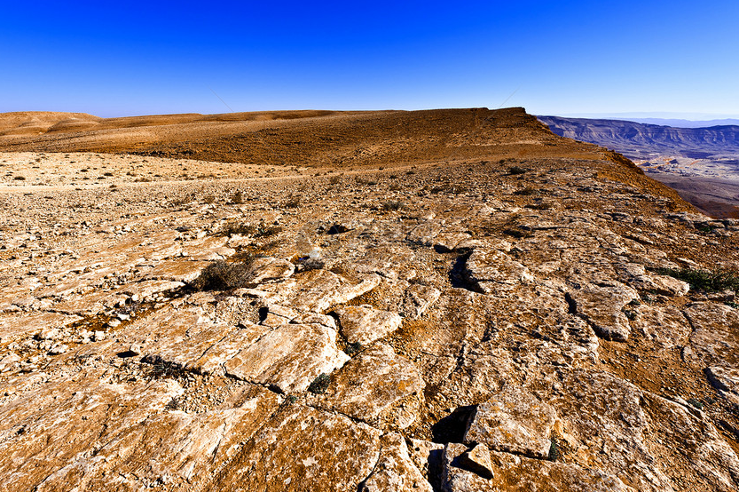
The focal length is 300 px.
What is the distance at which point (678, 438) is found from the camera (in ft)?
9.92

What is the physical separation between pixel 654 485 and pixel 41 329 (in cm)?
734

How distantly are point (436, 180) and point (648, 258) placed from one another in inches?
400

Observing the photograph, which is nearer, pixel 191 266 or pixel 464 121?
pixel 191 266

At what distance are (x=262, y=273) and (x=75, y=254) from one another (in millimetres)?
4304

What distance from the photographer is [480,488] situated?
2.53 m

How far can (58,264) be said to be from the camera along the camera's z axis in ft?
19.6

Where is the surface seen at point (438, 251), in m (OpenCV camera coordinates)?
(1.67, 0.13, 7.20)

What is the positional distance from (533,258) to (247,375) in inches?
241

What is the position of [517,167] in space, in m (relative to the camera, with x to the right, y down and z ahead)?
(8.55, -4.56, 17.25)

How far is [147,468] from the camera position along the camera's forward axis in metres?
2.62

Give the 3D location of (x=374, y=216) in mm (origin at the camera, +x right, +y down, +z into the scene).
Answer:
(168, -1003, 9885)

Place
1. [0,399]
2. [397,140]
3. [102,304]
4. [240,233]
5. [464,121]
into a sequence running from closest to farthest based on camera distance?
[0,399] → [102,304] → [240,233] → [397,140] → [464,121]

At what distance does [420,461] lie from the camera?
283 centimetres

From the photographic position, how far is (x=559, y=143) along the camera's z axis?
28.6m

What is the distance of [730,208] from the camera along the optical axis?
50721 mm

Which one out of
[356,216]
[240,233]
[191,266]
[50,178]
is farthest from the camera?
[50,178]

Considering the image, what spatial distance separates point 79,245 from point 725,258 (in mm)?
14587

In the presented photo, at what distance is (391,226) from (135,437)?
7.18 m

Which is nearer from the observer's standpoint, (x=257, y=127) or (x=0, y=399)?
(x=0, y=399)

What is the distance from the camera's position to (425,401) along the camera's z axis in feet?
11.4

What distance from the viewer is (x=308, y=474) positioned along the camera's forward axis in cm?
266

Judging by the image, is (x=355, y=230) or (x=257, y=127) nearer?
(x=355, y=230)
